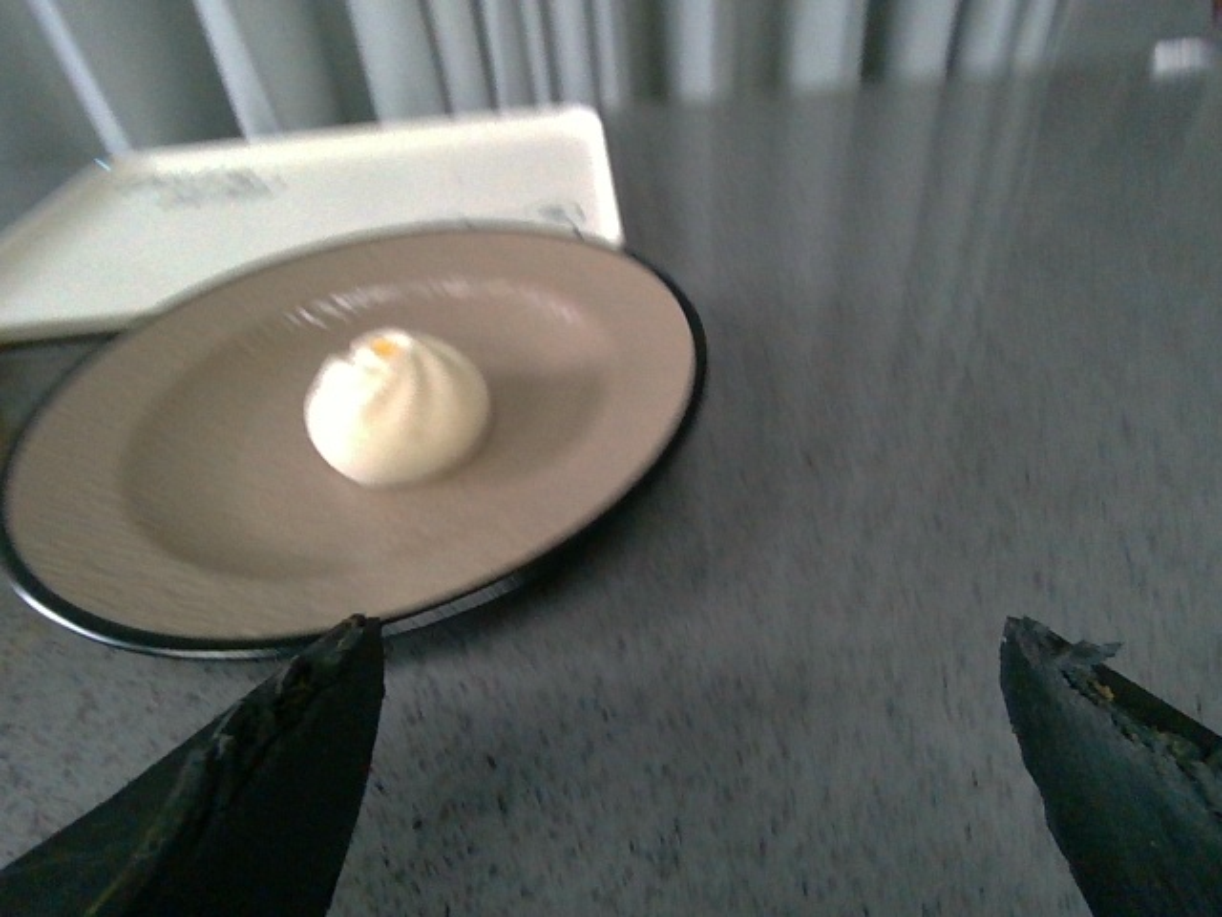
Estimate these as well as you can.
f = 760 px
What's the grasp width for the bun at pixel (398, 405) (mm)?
56 mm

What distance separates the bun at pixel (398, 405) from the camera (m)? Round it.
0.23 m

